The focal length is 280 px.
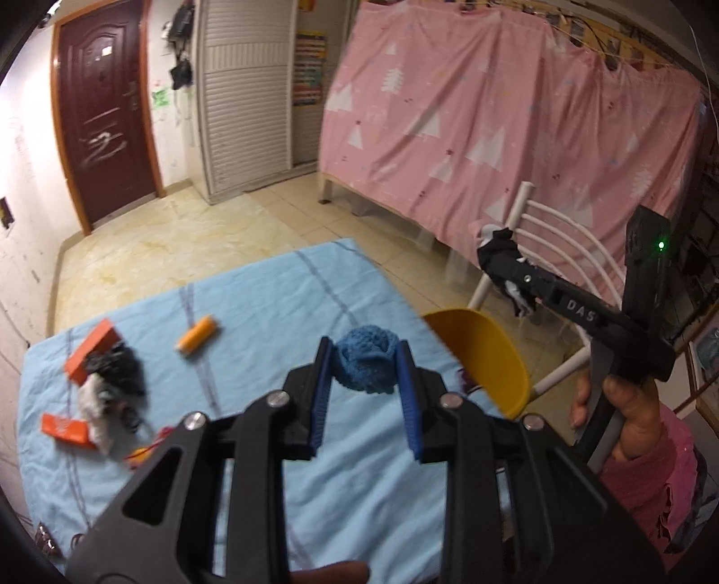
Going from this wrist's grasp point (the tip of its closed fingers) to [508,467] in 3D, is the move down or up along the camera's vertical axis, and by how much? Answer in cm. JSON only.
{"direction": "down", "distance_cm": 2.0}

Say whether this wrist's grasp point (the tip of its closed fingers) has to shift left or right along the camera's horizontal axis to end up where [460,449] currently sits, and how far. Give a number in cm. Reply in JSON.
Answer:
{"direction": "right", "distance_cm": 2.4}

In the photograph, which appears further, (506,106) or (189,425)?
(506,106)

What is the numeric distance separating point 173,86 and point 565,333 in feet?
9.40

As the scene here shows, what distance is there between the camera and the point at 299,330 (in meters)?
0.28

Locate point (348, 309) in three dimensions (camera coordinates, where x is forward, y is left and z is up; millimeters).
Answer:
(312, 17, -29)

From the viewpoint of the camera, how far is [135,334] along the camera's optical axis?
0.24 m

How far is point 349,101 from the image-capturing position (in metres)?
1.43

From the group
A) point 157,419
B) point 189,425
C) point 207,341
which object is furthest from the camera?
point 207,341

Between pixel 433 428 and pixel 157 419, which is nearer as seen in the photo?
pixel 433 428

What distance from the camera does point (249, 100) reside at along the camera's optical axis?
1.57m

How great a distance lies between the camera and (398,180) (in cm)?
145.6

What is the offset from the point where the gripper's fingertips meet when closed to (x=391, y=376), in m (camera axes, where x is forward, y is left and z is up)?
(-0.022, -0.012, -0.003)

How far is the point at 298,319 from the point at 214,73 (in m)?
1.96

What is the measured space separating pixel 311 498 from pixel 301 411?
0.15 metres

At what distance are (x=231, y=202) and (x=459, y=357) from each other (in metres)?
2.01

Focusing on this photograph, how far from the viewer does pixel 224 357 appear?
0.25 m

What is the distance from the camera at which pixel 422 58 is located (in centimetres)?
107.6

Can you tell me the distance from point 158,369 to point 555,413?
55.53 inches

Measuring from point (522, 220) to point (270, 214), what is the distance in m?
1.68

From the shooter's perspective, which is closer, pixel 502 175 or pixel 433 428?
pixel 433 428

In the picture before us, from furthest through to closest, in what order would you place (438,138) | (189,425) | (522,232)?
(438,138)
(522,232)
(189,425)

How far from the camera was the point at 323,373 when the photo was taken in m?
0.09

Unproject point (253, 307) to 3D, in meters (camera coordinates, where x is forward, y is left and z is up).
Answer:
(0.298, 0.126, -0.026)

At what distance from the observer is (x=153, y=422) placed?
0.18 meters

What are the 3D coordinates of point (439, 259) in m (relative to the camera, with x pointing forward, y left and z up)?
(1.654, -0.464, 0.149)

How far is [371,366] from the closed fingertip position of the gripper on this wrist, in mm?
24
